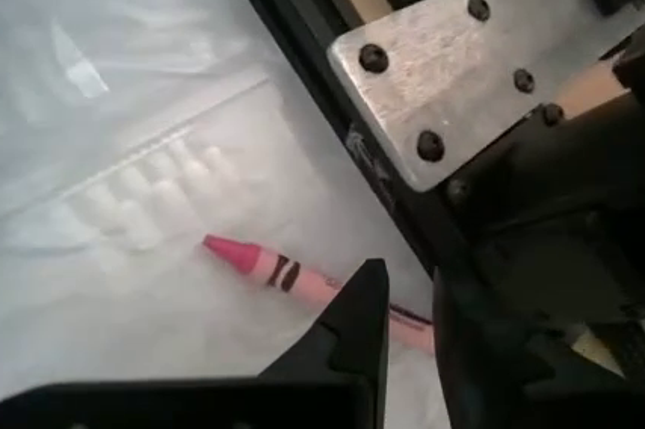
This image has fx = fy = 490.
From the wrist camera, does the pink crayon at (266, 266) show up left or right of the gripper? left
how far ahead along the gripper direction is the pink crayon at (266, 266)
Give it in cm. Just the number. 2.1
